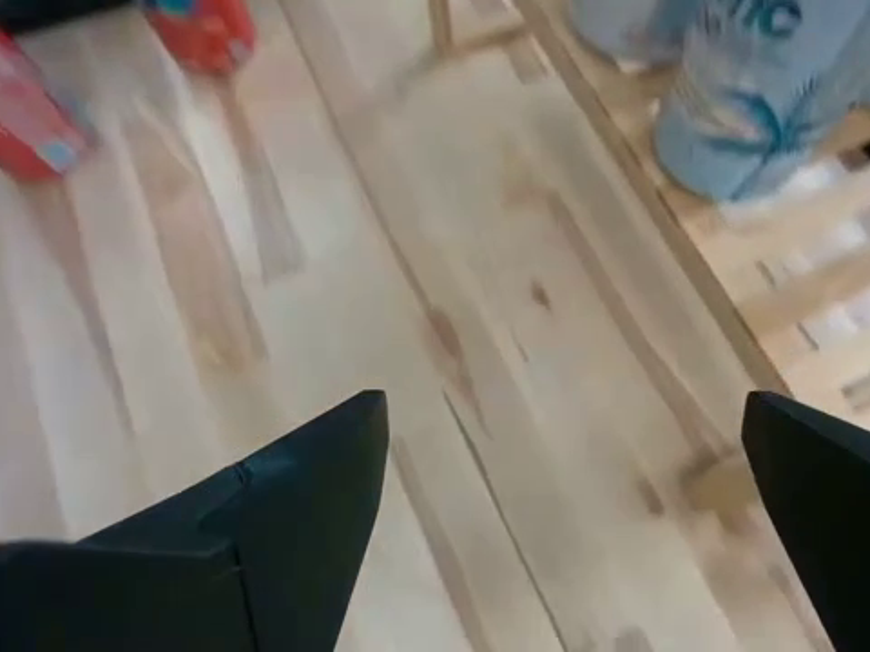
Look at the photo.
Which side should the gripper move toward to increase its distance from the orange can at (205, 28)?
right
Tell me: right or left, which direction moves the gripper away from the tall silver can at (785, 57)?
left
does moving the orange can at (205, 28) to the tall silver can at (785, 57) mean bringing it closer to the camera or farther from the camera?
closer
